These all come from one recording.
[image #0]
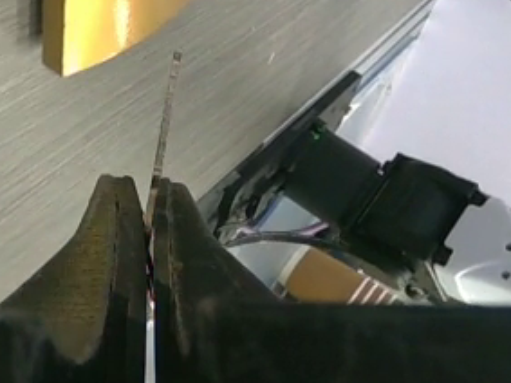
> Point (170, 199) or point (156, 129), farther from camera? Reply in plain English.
point (156, 129)
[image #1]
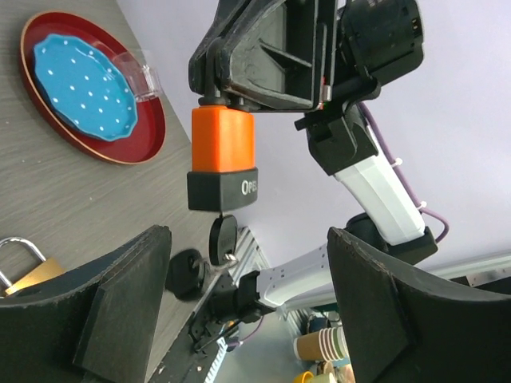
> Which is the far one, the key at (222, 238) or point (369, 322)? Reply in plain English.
Looks like the key at (222, 238).
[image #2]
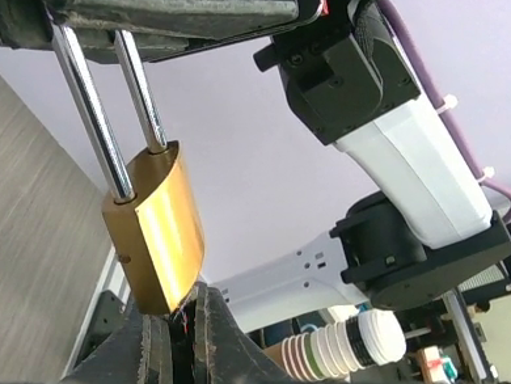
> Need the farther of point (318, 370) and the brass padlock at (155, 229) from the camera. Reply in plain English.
Point (318, 370) lies farther out.
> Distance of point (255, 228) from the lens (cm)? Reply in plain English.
Point (255, 228) sits about 89.6 centimeters away.
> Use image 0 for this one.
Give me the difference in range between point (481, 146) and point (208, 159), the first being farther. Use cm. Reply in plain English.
by 43.3 centimeters
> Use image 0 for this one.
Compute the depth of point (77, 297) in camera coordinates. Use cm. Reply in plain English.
I'd say 8.4 centimeters.
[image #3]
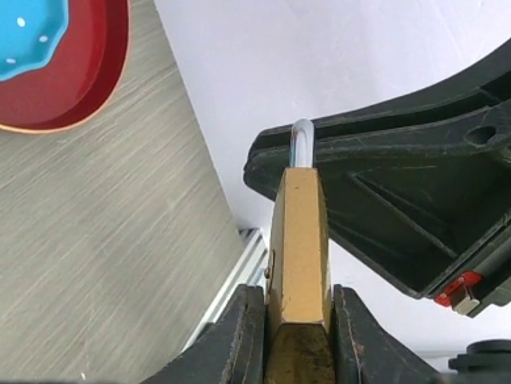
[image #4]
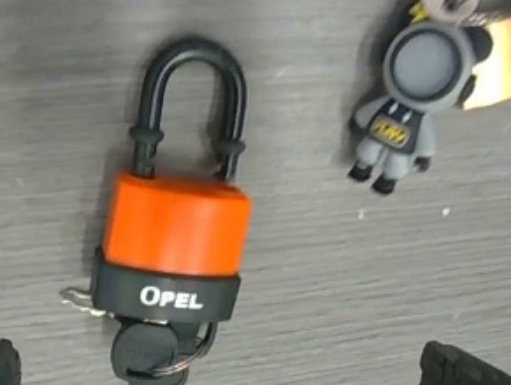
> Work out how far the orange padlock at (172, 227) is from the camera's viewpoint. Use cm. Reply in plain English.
About 20.5 centimeters.
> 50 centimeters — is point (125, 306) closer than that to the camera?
yep
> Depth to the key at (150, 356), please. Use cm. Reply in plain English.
About 22.3 centimeters from the camera.
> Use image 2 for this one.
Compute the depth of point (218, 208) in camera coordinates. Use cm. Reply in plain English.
Point (218, 208) sits about 86.9 centimeters away.
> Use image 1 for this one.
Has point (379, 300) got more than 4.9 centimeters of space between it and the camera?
yep
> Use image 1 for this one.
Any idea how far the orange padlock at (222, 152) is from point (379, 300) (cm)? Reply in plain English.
My estimate is 8.0 centimeters.
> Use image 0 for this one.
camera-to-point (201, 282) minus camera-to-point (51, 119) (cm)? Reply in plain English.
Estimated -14.7 centimeters.
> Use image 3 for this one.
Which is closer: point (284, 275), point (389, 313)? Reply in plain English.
It looks like point (284, 275) is nearer.
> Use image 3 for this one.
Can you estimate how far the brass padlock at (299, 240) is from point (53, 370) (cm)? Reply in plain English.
Estimated: 42.1 centimeters.
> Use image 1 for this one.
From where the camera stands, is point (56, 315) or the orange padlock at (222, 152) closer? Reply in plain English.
Closer: point (56, 315)
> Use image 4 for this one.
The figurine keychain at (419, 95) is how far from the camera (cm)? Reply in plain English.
Its depth is about 21.5 centimeters.
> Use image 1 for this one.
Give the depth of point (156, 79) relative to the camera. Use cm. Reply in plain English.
Estimated at 66.4 centimeters.
